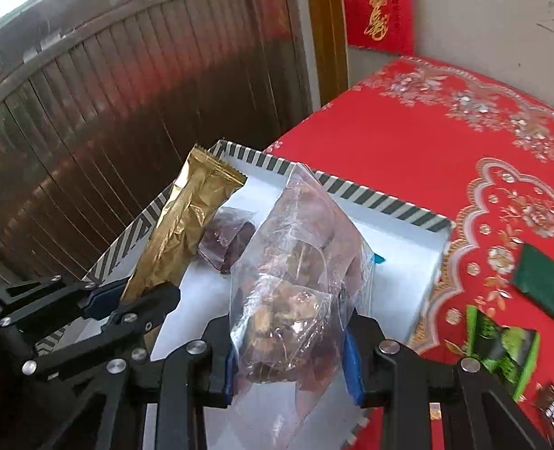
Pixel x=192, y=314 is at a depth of 7.7 inches.
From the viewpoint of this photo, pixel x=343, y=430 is 5.0 inches away.
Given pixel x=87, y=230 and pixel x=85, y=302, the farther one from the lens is pixel x=87, y=230.
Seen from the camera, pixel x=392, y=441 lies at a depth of 1.6 inches.
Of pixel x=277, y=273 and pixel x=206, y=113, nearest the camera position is pixel x=277, y=273.
